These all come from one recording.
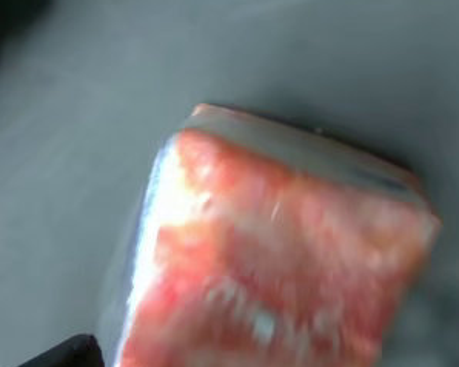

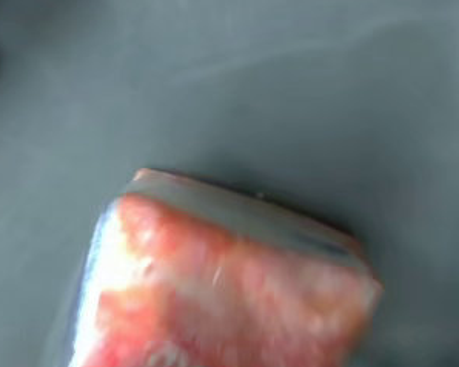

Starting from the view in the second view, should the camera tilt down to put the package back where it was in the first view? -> yes
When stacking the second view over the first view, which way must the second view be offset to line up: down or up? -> up
